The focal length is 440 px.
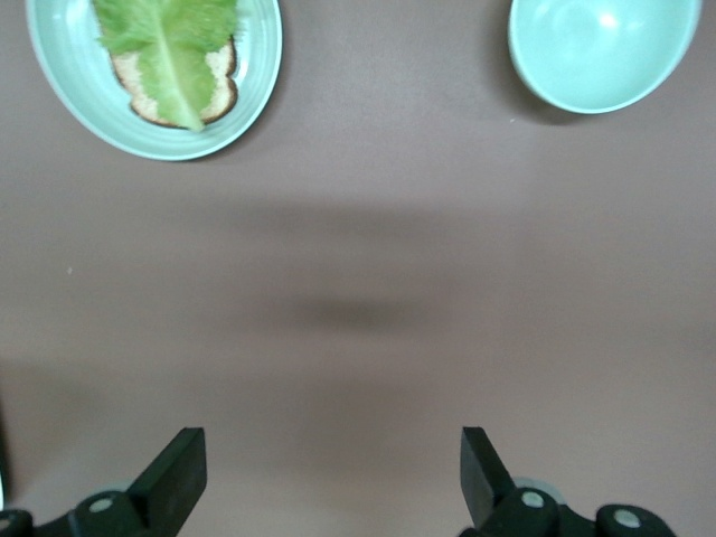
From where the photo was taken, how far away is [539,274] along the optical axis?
424 millimetres

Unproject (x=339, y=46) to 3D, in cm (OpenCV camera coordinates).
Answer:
(-1.9, -19.4, 36.8)

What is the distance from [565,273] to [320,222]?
0.801ft

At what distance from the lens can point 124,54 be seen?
35.1 centimetres

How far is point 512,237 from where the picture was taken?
41.4 cm

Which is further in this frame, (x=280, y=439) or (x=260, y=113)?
(x=280, y=439)

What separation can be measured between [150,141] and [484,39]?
0.303 m

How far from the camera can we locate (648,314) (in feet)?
1.430

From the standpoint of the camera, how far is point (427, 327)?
44.0 cm

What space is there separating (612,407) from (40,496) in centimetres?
66.1

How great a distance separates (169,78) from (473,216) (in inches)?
11.19

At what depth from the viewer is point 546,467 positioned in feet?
1.602

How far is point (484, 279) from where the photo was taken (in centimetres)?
42.5

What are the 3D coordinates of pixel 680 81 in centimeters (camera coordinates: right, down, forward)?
(27.8, -16.7, 37.4)

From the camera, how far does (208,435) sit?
481mm

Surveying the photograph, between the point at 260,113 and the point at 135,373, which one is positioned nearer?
the point at 260,113

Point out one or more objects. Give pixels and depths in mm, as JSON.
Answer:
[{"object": "lettuce plate", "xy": [153, 76], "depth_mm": 343}, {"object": "green bowl", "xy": [603, 52], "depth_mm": 354}]

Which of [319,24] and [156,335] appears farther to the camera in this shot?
[156,335]
